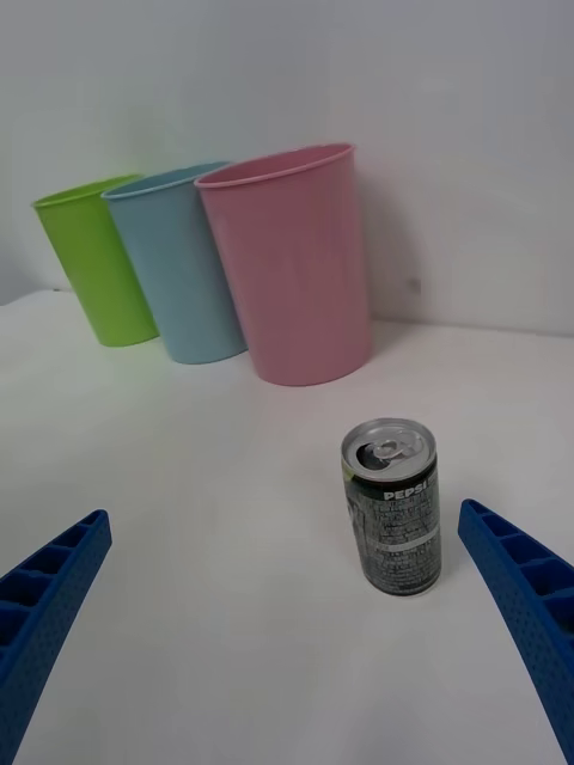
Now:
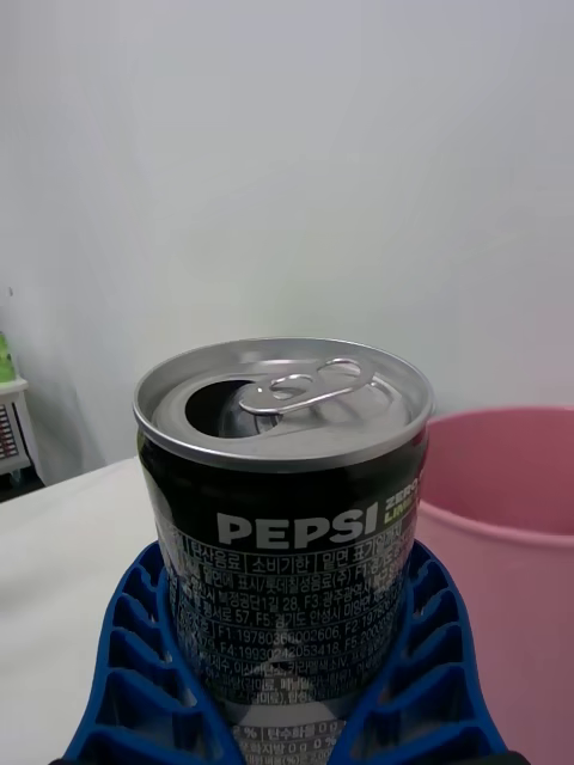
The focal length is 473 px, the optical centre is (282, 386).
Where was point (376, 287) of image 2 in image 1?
[189, 93]
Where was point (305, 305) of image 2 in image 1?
[141, 118]
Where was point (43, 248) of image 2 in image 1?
out of view
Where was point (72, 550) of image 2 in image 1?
out of view
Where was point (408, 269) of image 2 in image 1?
[207, 75]
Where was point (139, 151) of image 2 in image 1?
out of view
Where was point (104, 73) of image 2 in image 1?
out of view
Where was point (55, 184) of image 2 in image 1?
out of view
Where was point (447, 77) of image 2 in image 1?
out of view
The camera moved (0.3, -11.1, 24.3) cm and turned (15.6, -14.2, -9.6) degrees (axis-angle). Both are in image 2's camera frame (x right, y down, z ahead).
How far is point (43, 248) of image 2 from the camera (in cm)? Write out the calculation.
Same point in image 1: out of view, so can't triangulate
Depth by eye ≈ 132.7 cm
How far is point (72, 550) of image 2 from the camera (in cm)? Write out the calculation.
Same point in image 1: out of view, so can't triangulate
Depth by eye ≈ 65.2 cm
